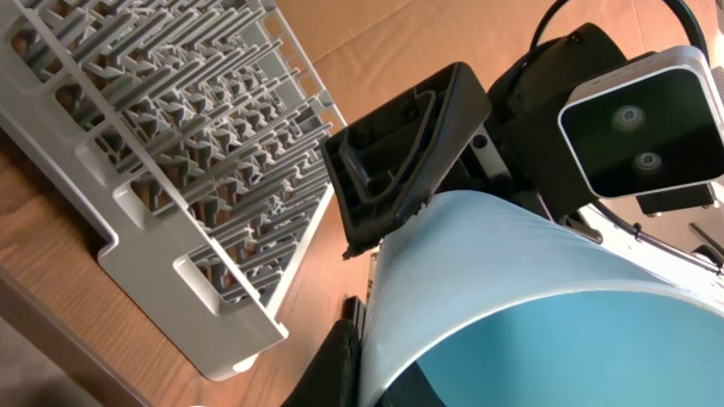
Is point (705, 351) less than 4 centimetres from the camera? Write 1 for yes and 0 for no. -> 0
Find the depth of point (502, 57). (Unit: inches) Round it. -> Maybe 30 inches.
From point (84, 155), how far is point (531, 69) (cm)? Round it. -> It comes to 31 centimetres.
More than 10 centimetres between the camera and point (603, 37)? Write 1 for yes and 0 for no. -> 1
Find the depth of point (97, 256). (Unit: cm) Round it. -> Estimated at 32 centimetres.
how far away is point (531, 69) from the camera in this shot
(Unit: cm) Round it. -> About 21 centimetres from the camera.
